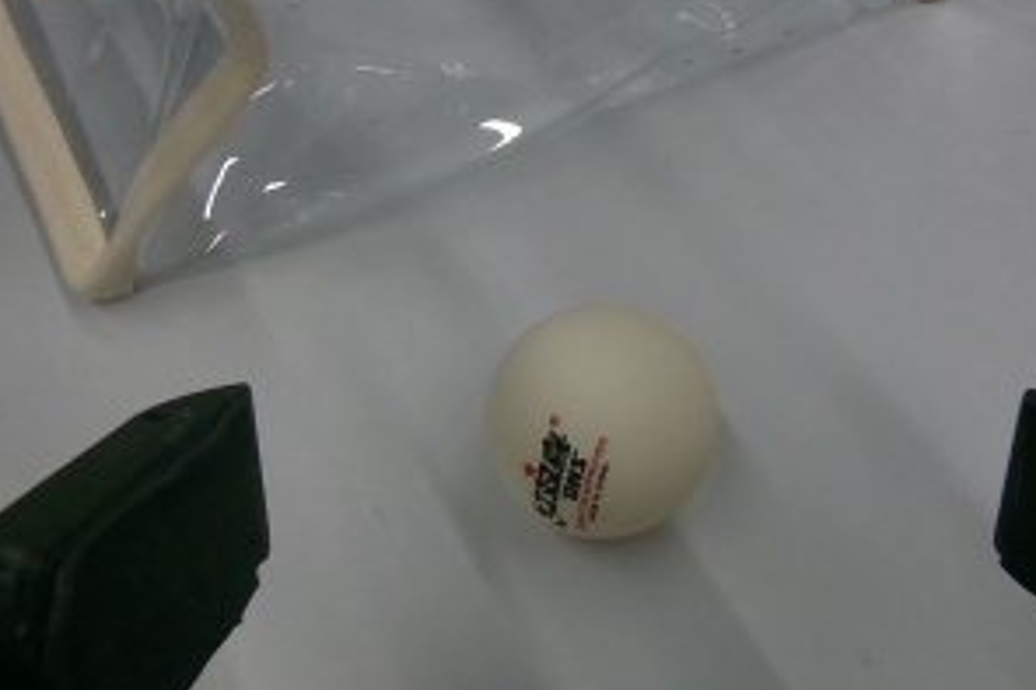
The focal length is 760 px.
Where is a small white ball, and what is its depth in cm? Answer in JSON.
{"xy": [603, 422], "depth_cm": 11.4}
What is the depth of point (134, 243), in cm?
14.8
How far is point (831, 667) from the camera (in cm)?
13.2
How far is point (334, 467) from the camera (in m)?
0.145
